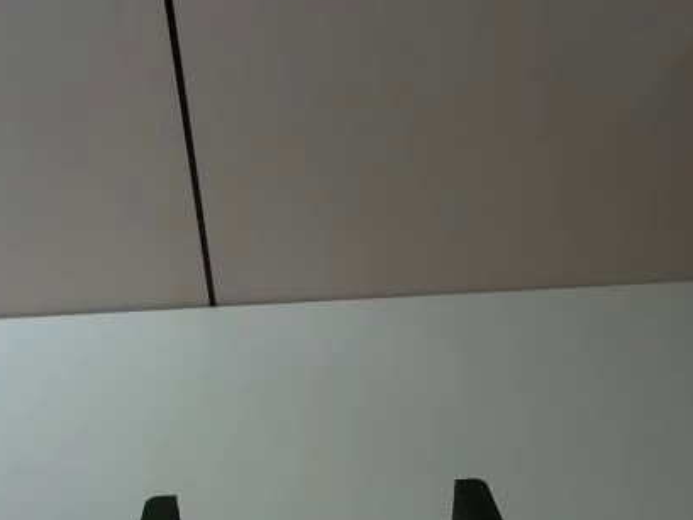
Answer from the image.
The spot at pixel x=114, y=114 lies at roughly 401 mm from the camera.
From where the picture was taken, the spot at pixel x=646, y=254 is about 494 mm away.
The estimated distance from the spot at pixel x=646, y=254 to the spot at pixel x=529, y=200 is 106 mm.
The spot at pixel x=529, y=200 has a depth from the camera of 460 mm.
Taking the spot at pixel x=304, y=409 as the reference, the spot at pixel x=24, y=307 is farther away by 67 mm.
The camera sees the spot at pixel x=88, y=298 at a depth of 474 mm.
